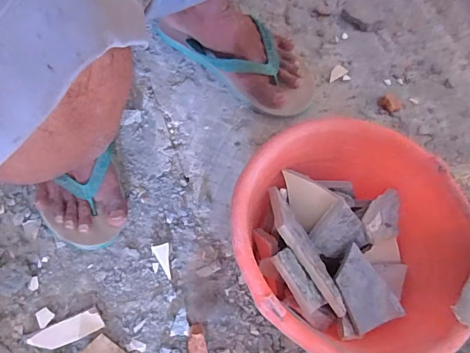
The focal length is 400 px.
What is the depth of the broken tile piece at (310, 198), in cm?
46.1
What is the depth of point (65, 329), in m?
0.486
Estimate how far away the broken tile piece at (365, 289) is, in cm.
42.8
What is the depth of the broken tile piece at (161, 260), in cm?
52.7
